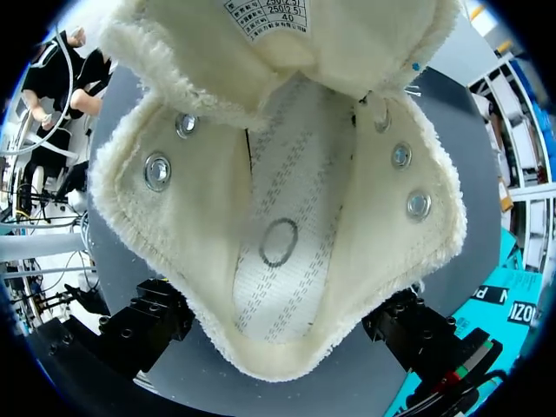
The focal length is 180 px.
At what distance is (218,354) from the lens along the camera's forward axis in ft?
0.394

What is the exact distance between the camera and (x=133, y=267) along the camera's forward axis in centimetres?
12.1

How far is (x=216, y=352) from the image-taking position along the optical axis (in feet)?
0.394

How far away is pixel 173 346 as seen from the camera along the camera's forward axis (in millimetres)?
118

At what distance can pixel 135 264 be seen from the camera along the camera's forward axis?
0.122 m

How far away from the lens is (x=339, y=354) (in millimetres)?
126
